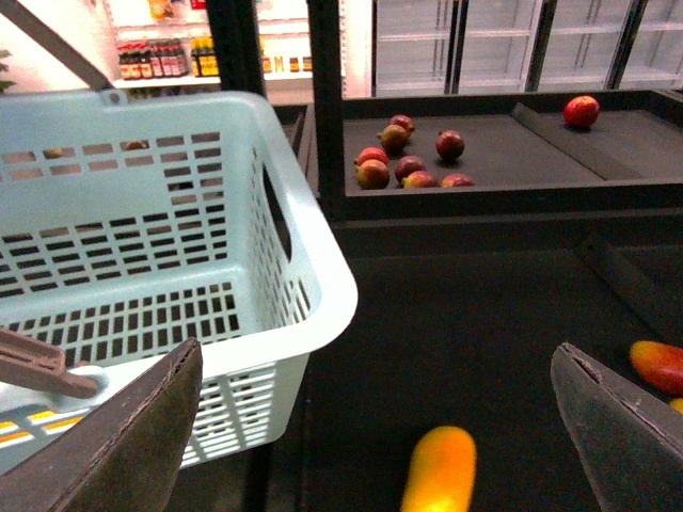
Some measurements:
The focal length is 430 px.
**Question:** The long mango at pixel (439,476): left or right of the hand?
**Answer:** right

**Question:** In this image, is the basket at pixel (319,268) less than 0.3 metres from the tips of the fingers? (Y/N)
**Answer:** Y

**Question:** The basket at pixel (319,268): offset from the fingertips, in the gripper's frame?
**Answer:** left 2.0 centimetres / down 4.8 centimetres / forward 12.0 centimetres

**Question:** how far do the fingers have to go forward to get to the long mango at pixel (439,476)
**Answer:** 16.3 centimetres

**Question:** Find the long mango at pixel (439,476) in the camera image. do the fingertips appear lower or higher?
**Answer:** higher

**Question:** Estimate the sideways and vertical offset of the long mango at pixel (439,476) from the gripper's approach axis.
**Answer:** right 8.2 centimetres / down 29.9 centimetres

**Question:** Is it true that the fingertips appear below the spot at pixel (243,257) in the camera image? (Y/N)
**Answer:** Y

